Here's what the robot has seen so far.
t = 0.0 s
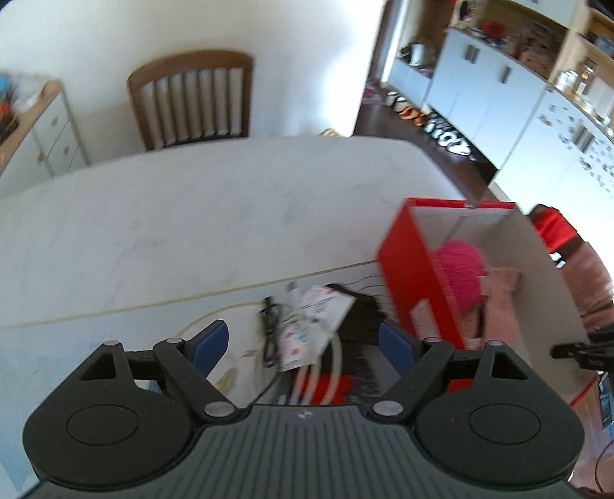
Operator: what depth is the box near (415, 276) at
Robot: ~27.7 cm
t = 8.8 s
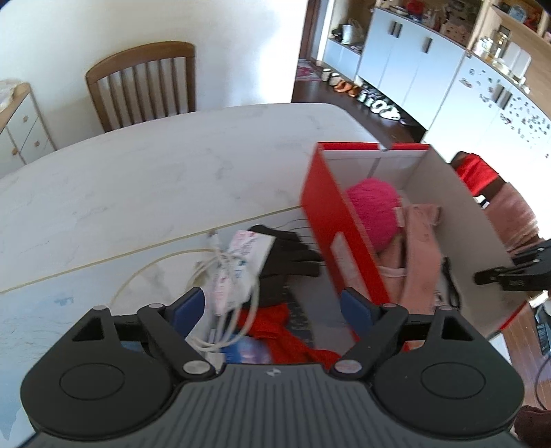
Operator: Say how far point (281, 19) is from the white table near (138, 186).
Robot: ~107.7 cm
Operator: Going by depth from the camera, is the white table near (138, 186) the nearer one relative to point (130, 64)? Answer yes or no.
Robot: yes
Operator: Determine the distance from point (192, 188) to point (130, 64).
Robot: ~80.7 cm
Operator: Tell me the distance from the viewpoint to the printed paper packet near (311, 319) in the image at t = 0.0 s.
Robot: ~27.8 cm
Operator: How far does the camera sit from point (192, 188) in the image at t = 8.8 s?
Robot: ~36.7 cm
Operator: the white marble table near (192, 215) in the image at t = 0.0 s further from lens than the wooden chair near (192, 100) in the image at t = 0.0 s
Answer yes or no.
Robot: no
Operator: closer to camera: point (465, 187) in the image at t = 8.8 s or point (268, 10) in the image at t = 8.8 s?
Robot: point (465, 187) in the image at t = 8.8 s
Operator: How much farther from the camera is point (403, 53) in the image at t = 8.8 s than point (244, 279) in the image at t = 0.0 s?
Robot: 127.7 cm
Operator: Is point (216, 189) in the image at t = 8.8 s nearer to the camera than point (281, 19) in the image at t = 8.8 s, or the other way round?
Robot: point (216, 189) in the image at t = 8.8 s
